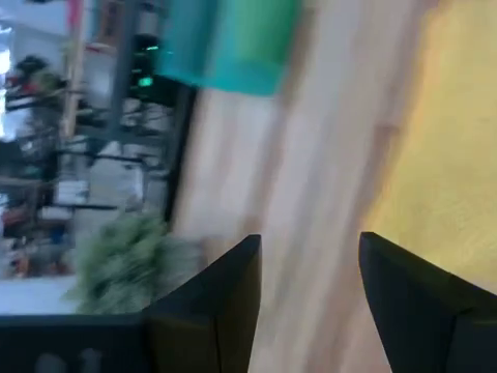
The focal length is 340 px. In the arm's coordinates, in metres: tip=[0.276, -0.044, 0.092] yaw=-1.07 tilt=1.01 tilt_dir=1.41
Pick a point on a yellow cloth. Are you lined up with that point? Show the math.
Yellow cloth: at (492, 202)
Spot straight below the gripper: (469, 251)
Error right in the image ≈ 0.015 m
Error up in the image ≈ 0.025 m
Image right, in the arm's axes = (cos(yaw), sin(yaw)) = (cos(-1.07), sin(-1.07)) = (0.480, -0.877)
Image up, in the arm's axes = (-sin(yaw), cos(yaw)) = (0.877, 0.480)
Move = error right * image right + error up * image up = 0.015 * (0.480, -0.877) + 0.025 * (0.877, 0.480) = (0.029, -0.001) m
New position = tip + move = (0.276, -0.044) + (0.029, -0.001) = (0.305, -0.045) m
Length of the move = sqrt(0.029^2 + (-0.001)^2) = 0.029 m
Lined up (within 0.02 m)? 0.029 >= 0.02, so no
